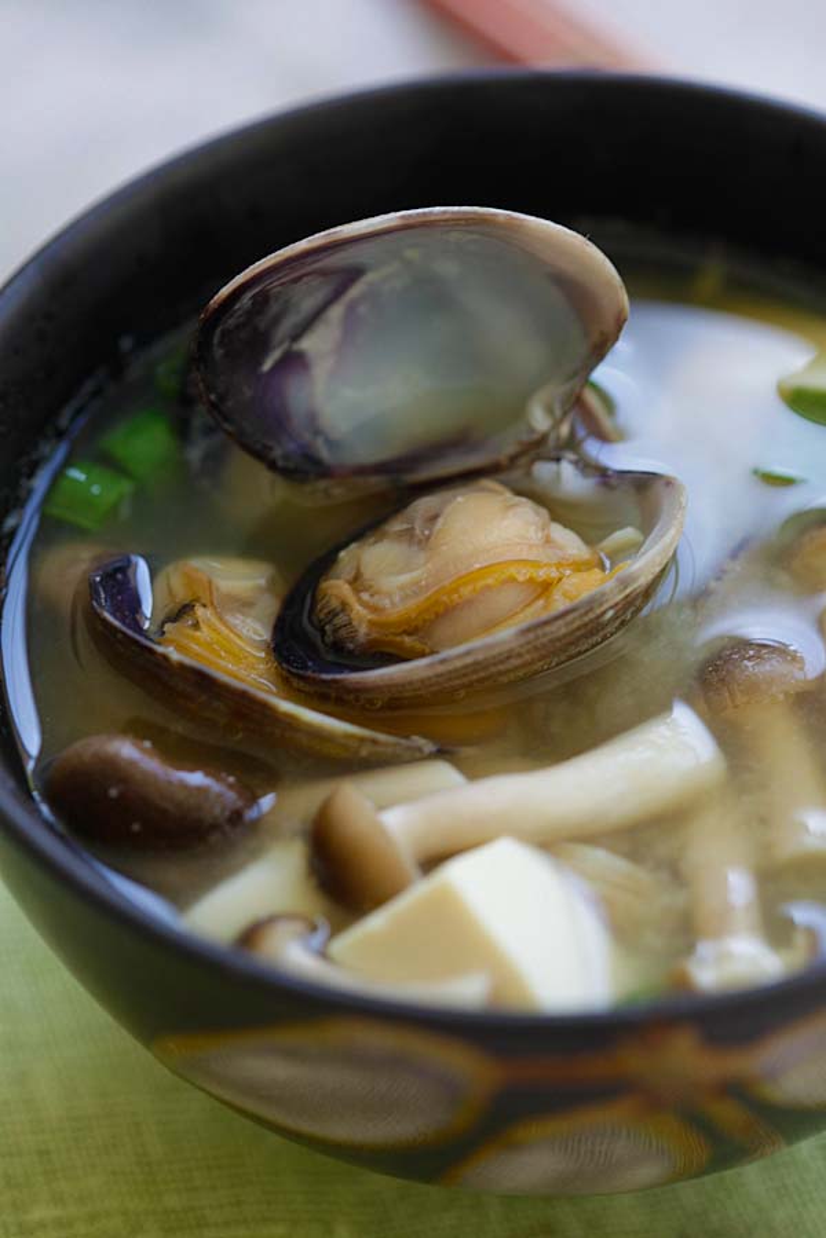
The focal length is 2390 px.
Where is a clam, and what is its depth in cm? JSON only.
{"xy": [445, 422], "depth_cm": 23.7}
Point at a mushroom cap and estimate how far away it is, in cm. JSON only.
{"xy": [145, 795], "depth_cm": 19.9}
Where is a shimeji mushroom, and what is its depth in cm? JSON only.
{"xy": [514, 809], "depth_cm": 20.3}
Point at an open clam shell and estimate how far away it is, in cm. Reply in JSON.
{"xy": [408, 343], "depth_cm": 23.5}
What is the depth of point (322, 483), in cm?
23.7
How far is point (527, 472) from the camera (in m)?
0.237
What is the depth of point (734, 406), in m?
0.244
